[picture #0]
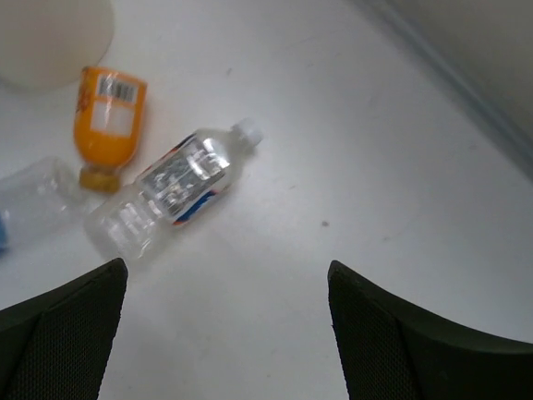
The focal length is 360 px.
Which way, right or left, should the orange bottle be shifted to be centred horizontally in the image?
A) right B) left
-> A
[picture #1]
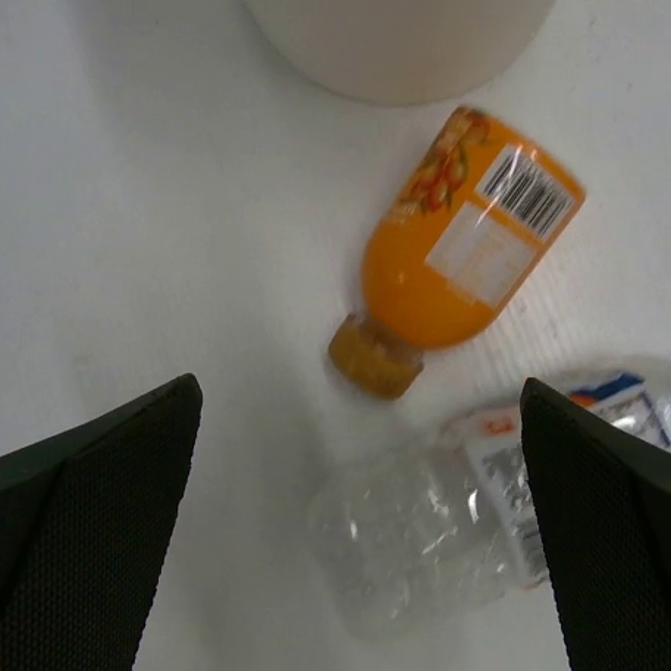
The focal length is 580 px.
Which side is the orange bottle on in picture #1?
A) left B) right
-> B
